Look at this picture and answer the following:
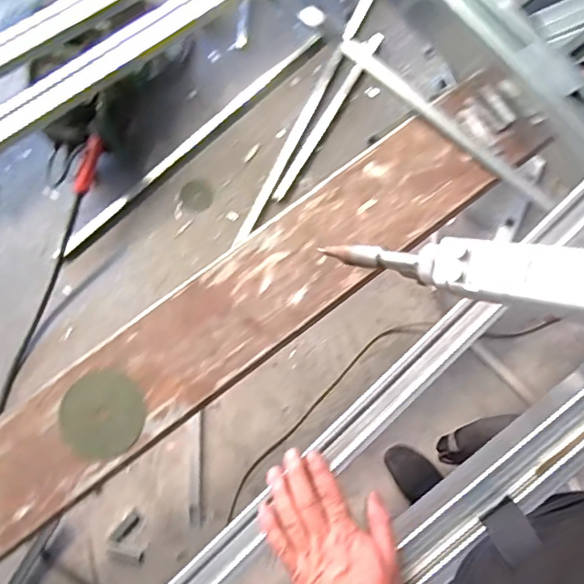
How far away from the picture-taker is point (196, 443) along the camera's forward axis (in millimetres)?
1295

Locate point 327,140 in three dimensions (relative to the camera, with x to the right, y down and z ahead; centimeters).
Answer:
(9.8, -42.6, 149.2)

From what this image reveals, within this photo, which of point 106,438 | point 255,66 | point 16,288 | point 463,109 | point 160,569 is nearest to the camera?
point 106,438

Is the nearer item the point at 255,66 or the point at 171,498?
the point at 171,498

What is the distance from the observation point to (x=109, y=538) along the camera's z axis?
48.85 inches

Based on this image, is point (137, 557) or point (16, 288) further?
point (16, 288)

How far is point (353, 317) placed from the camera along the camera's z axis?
137.2 centimetres

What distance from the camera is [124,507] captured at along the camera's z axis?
1256 millimetres

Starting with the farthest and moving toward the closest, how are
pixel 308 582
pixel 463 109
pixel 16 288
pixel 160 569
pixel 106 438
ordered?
pixel 16 288 > pixel 160 569 > pixel 463 109 > pixel 106 438 > pixel 308 582

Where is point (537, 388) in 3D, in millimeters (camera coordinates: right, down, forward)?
(589, 231, 1276)

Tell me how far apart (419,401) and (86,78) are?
3.932 feet

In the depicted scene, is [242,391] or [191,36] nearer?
[242,391]

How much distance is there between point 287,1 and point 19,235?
3.388 feet

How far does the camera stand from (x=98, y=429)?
0.677m

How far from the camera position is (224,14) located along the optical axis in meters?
1.522

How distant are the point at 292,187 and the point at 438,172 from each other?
72.8 cm

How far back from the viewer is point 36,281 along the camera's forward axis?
4.733 ft

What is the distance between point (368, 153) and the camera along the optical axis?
76.5 centimetres

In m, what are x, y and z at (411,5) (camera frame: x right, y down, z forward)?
(0.178, -0.425, 0.791)

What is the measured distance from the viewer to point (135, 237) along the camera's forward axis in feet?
4.685

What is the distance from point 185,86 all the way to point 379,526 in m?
1.360

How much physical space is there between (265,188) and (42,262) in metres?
0.640

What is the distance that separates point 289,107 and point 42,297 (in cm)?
86.4
